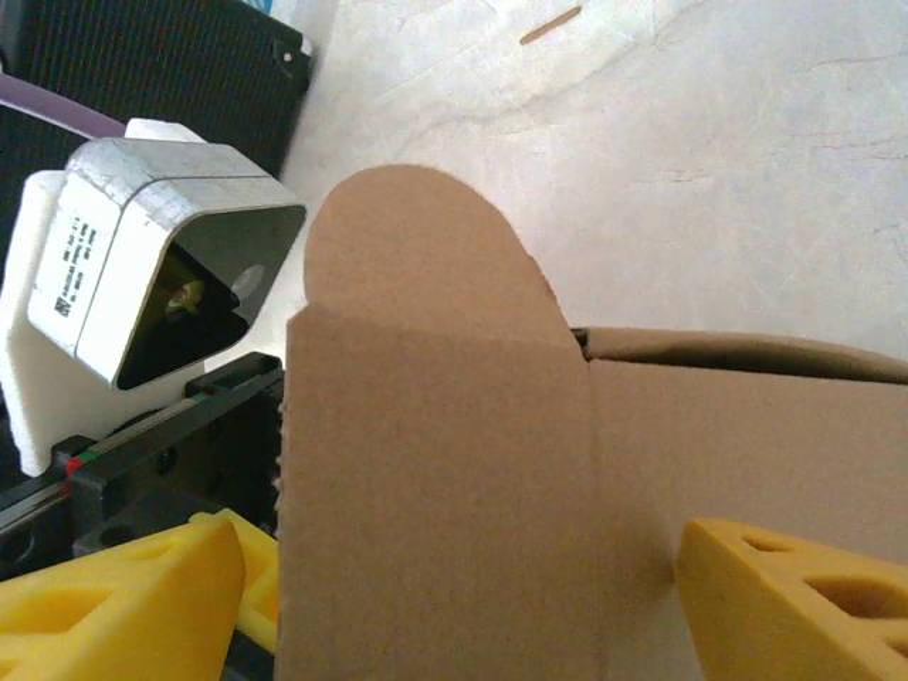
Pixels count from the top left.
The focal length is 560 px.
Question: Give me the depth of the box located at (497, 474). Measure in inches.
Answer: 3

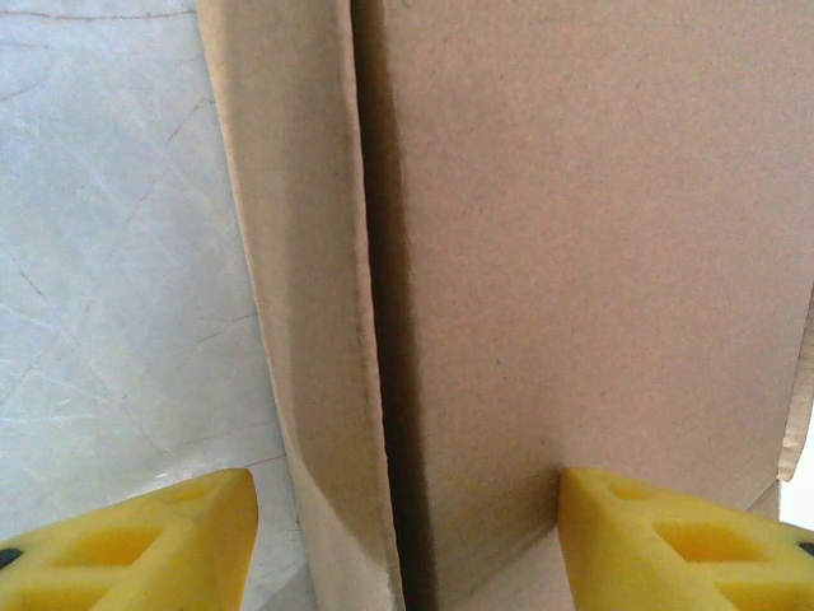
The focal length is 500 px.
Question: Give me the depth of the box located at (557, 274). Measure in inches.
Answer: 3

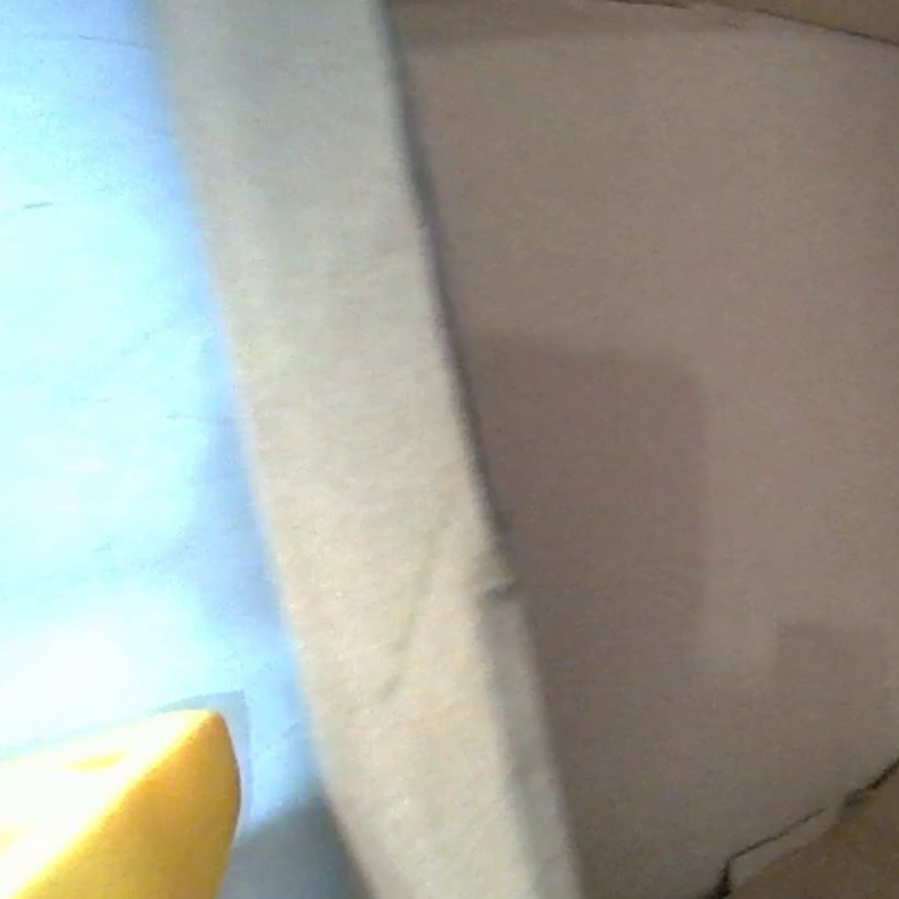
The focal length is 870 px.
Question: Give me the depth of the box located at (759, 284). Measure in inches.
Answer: 6

